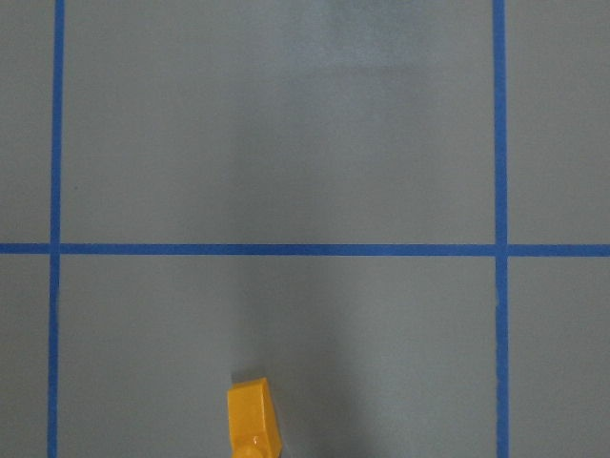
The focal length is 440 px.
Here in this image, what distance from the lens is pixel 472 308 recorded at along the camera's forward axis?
0.370m

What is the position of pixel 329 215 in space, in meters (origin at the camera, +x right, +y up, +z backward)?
(0.020, 0.011, -0.383)

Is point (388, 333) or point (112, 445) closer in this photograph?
point (388, 333)

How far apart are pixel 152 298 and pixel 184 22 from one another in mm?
252

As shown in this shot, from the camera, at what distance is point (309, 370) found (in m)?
0.384

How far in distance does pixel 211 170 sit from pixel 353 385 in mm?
226

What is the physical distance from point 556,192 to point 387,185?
13.8 cm

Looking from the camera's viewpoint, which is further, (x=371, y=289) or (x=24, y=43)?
(x=24, y=43)

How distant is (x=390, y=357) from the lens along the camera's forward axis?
37.6cm

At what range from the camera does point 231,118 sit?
1.293 ft

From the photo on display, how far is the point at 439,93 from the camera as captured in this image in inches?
14.77

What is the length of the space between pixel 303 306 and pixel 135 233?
16.7cm

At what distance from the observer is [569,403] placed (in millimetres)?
360

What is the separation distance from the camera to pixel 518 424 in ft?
1.195

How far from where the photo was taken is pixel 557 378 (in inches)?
14.24

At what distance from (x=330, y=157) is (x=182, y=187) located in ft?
0.445

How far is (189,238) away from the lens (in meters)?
0.397

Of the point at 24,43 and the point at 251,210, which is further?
the point at 24,43

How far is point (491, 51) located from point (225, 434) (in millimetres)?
403

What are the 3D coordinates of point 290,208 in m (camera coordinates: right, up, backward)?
(-0.014, 0.017, -0.387)

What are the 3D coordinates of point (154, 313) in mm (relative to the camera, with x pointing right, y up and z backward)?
(-137, -78, -399)
